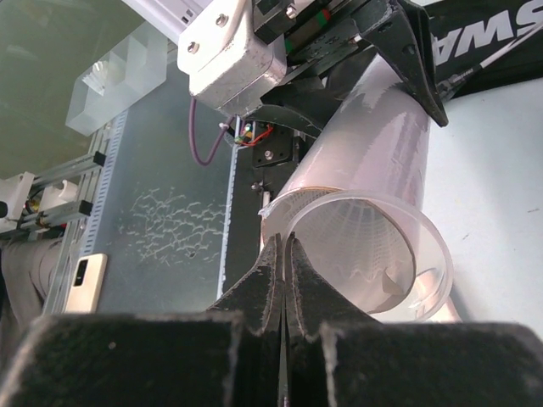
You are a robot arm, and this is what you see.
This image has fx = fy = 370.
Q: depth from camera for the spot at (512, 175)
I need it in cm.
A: 38.6 centimetres.
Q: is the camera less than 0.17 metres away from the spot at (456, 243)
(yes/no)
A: No.
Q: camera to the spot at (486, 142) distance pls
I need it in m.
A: 0.414 metres.
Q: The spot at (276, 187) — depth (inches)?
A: 21.8 inches.
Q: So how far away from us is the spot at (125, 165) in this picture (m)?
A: 0.804 metres.
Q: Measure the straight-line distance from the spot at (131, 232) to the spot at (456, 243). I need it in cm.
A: 55.8 centimetres.
